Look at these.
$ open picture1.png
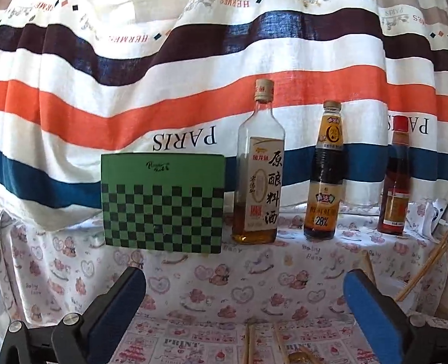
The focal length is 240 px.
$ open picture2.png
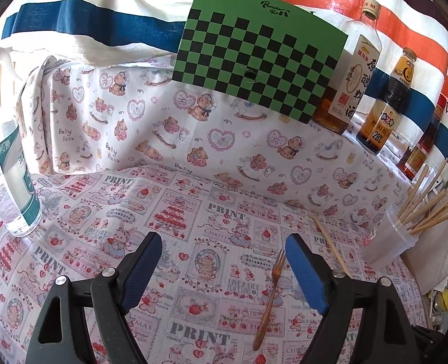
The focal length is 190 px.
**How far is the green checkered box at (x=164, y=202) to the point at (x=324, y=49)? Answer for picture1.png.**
About 39.1 cm.

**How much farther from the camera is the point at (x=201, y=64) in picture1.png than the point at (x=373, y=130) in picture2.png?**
11.9 cm.

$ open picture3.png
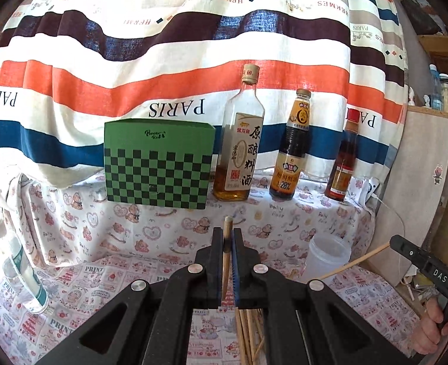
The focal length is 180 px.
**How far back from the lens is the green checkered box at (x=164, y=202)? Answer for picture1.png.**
About 30.1 cm.

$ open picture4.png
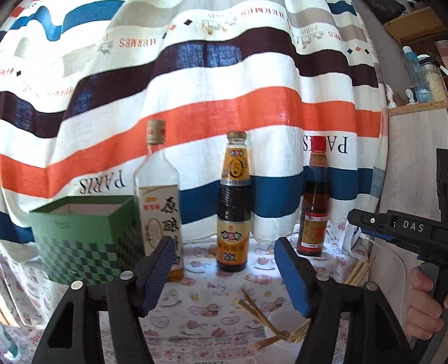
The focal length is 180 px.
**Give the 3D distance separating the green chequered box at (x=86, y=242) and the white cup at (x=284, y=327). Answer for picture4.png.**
About 34.1 cm.

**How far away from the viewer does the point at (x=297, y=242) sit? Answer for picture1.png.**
About 36.3 cm.

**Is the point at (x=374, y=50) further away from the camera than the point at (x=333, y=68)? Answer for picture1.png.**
No.

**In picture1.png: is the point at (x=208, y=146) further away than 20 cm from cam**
Yes.

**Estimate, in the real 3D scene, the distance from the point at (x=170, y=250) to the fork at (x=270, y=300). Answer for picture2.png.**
About 12.0 cm.

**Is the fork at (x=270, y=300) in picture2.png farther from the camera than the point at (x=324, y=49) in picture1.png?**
No.

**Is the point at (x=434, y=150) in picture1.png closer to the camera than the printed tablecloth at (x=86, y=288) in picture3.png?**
No.

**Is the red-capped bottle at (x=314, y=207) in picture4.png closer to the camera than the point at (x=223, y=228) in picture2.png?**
No.

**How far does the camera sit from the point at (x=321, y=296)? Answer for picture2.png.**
About 6.1 cm.

